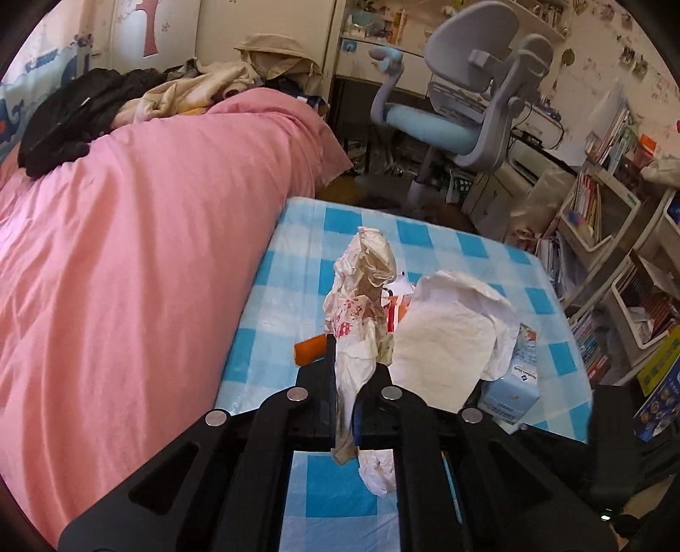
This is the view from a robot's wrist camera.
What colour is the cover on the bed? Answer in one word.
Pink
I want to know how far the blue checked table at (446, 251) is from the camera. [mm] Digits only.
384
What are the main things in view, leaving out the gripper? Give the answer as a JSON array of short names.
["bed", "pile of clothes", "desk chair", "table", "crumpled paper", "carton", "shelves", "books", "curtain"]
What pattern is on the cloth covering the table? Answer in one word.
Checked
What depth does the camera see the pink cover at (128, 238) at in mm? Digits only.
213
